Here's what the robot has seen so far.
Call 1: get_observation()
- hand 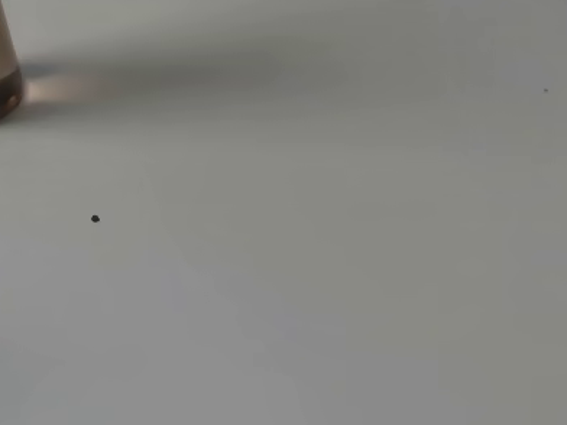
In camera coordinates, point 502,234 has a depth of 48.8 cm.
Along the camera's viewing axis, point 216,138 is 53.6 cm out.
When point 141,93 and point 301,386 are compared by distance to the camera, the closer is point 301,386.
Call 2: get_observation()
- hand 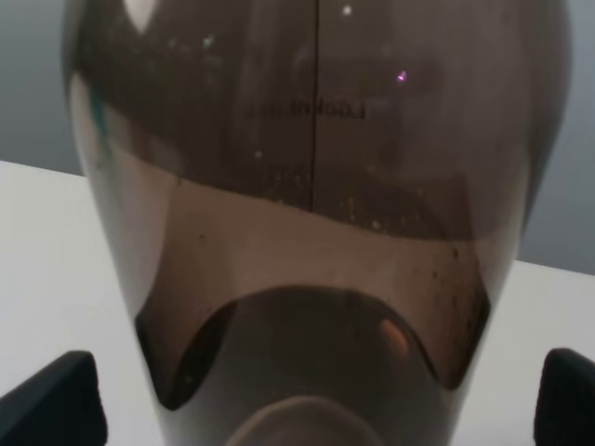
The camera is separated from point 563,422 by 10.6 cm.
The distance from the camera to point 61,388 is 10.2 cm.
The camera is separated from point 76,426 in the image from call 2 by 10.8 cm.
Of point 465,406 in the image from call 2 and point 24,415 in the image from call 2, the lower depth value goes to point 24,415 in the image from call 2.
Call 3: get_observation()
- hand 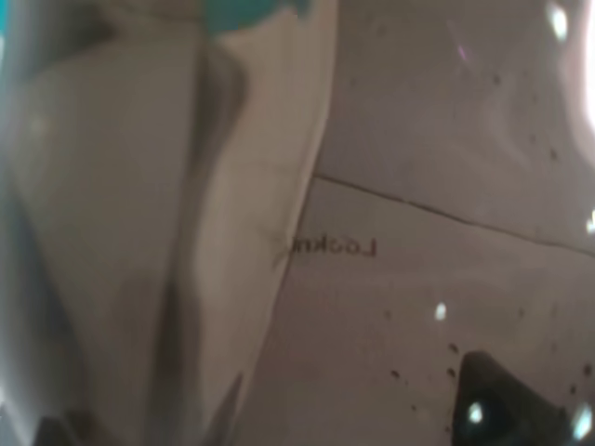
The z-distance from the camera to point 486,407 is 9.9 cm.
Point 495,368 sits 10.5 cm from the camera.
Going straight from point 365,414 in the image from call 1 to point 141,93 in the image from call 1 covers 26.2 cm.
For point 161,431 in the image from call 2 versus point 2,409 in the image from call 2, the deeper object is point 161,431 in the image from call 2.
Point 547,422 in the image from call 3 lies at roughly 8.6 cm from the camera.
